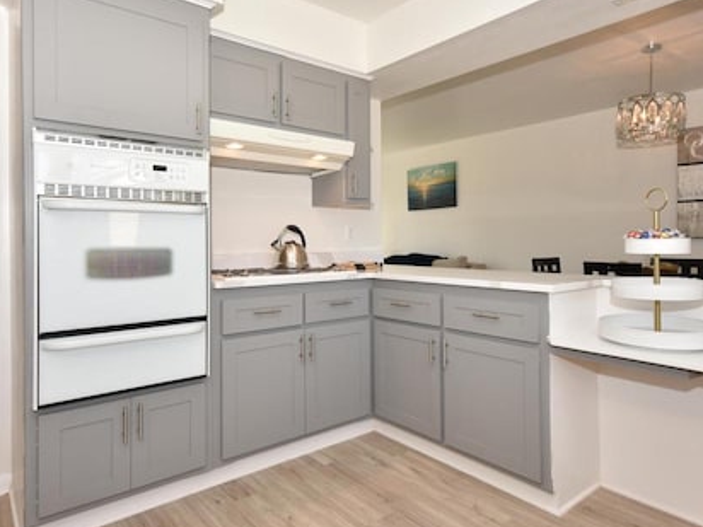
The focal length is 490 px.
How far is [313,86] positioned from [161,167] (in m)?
1.20

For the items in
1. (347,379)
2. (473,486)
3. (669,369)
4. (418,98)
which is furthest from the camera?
(418,98)

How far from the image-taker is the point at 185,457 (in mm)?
2335

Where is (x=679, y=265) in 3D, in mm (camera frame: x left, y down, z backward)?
(-2557, 10, -3710)

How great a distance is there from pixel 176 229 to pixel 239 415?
966mm

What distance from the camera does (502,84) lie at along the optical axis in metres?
4.39

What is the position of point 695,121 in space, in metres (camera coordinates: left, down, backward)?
(-3.27, -1.35, -4.44)

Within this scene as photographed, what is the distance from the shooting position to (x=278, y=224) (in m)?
3.25

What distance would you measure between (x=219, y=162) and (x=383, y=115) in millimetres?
3144

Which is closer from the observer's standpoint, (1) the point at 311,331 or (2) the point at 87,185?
(2) the point at 87,185

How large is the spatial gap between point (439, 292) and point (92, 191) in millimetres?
1655

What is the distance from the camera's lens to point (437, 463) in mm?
2645

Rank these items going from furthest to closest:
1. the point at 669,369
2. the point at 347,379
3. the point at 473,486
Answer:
the point at 347,379 → the point at 473,486 → the point at 669,369

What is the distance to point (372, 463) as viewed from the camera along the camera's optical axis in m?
2.67

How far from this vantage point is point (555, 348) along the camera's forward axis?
2.08 meters

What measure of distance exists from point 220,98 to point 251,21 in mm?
510

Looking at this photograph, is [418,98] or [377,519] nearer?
[377,519]

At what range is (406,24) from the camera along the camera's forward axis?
290 centimetres

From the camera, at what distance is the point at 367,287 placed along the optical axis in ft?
9.81

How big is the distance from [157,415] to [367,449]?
1164 mm

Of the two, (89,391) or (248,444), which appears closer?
(89,391)

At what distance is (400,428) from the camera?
293 cm

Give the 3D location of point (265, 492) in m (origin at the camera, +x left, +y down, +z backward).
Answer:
(0.40, 1.07, -2.42)
